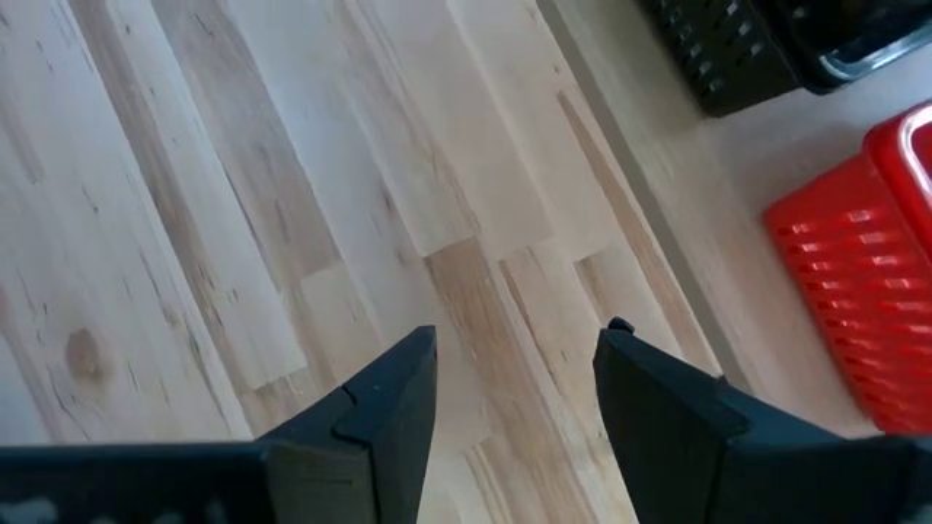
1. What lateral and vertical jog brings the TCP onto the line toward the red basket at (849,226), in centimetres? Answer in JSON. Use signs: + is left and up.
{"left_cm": -10.0, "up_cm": 1.8}
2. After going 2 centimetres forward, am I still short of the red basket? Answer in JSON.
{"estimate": true}
